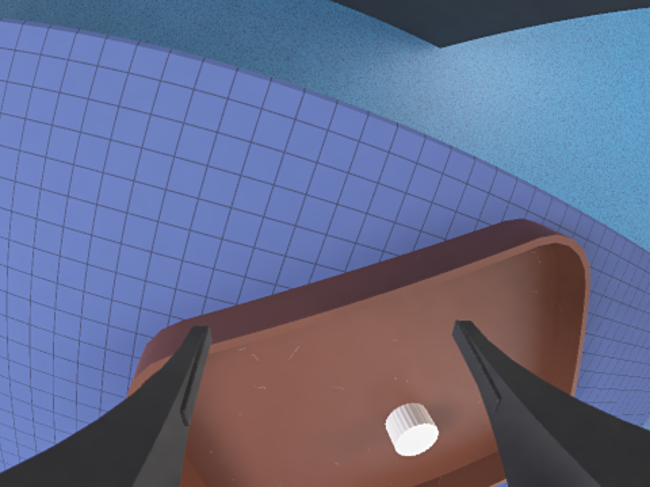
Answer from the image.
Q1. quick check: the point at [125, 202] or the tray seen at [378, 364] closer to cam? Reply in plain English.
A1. Of the point at [125, 202] and the tray seen at [378, 364], the shallower in depth is the point at [125, 202].

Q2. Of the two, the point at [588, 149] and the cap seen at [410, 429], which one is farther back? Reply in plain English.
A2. Comparing how far the point at [588, 149] and the cap seen at [410, 429] are from the camera, the farther is the point at [588, 149].

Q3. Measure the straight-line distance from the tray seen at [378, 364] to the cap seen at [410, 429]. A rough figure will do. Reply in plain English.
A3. As the crow flies, the tray seen at [378, 364] to the cap seen at [410, 429] is 4 cm.

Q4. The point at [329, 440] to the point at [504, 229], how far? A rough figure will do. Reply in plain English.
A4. The actual distance between the point at [329, 440] and the point at [504, 229] is close to 14 cm.

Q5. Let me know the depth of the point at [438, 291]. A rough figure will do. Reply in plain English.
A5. The z-distance from the camera to the point at [438, 291] is 18 cm.

